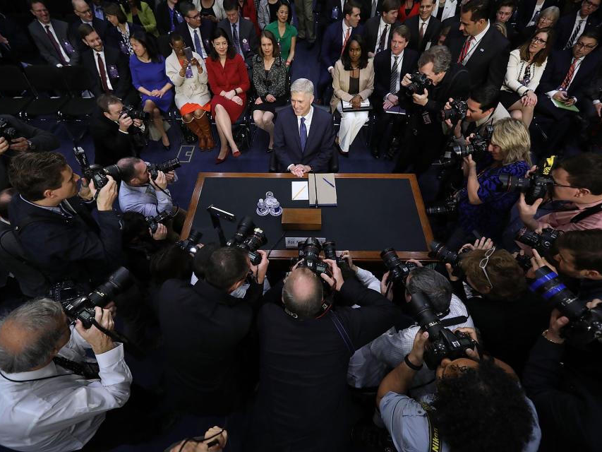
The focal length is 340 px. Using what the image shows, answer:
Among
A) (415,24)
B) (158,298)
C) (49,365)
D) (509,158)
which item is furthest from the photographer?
(415,24)

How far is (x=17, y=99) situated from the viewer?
15.5ft

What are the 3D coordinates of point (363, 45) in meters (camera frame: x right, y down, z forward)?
(0.76, -2.19, 4.12)

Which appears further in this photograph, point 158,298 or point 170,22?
point 170,22

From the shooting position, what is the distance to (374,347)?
214cm

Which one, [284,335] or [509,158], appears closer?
[284,335]

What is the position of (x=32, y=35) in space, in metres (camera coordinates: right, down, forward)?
(-3.91, -2.77, 4.91)

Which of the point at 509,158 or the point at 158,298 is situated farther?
the point at 509,158

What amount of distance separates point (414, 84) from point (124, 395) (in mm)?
3450

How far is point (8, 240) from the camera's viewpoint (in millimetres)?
2158

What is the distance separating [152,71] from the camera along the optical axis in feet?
14.8

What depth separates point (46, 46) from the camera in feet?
16.5

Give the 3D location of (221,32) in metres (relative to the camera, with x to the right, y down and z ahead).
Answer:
(-0.98, -2.37, 4.14)

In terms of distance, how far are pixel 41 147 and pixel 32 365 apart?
7.83 feet

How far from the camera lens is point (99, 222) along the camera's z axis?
225 centimetres

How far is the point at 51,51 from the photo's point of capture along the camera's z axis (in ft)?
16.6

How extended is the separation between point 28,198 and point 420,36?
5.08 metres

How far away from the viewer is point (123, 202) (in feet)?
9.48

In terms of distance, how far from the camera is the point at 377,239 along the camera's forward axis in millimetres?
2790

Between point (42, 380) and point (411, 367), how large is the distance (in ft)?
5.77

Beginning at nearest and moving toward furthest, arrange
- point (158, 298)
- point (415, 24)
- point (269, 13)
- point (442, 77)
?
point (158, 298), point (442, 77), point (415, 24), point (269, 13)

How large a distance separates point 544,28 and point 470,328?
160 inches

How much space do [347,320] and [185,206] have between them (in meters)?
2.92
